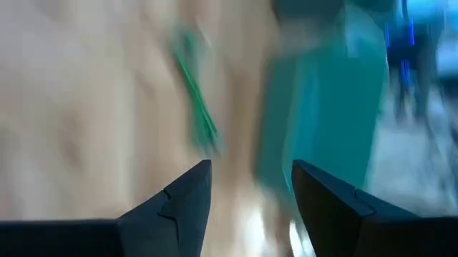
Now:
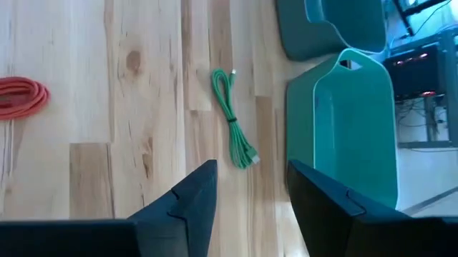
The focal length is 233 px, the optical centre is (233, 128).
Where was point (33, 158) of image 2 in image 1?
out of view
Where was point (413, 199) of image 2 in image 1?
hidden
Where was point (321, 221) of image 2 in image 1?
on the gripper
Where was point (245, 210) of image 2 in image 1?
hidden
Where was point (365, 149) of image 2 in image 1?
[344, 134]
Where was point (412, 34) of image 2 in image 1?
out of view
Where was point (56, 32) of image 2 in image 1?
out of view
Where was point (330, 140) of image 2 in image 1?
[308, 118]
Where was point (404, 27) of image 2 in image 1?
out of view
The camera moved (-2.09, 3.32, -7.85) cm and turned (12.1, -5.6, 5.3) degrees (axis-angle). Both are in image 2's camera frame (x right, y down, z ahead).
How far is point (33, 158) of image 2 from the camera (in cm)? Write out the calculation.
Same point in image 1: out of view, so can't triangulate
Depth ~ 23.2 cm
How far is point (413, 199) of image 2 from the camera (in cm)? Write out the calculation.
Same point in image 1: hidden, so can't triangulate
Depth ~ 263.7 cm
